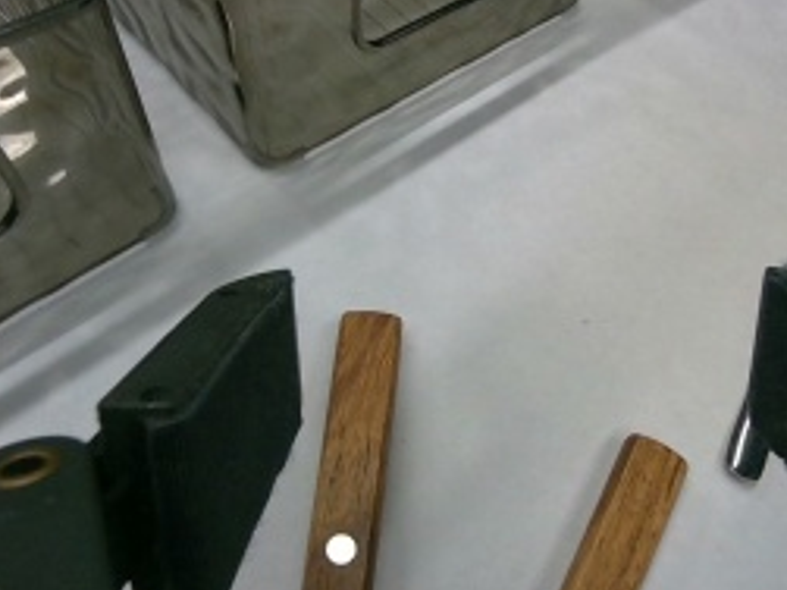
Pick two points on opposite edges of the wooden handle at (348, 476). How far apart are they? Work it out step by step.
Real span ~ 1.4 cm
Opposite edges: (320, 473), (382, 481)
Apparent span = sqrt((382 - 320)**2 + (481 - 473)**2) = 63 px
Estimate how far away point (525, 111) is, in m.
0.24
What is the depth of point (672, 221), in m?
0.22
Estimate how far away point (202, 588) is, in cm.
6.9
